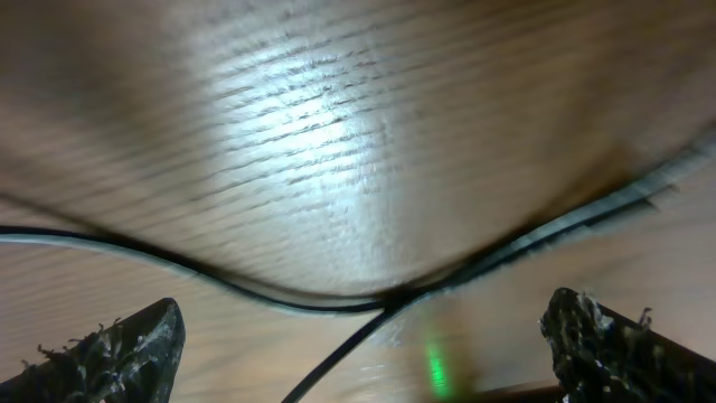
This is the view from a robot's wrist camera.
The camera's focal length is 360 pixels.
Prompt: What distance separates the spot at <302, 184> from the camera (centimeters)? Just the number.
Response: 10.2

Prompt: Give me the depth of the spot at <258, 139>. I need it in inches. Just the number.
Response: 3.5

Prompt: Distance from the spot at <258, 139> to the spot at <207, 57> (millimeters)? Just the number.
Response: 22

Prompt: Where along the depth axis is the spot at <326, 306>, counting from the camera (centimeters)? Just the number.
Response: 15.3

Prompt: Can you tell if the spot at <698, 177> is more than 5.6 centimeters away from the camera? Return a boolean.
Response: True

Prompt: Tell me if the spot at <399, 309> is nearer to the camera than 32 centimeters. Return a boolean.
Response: True

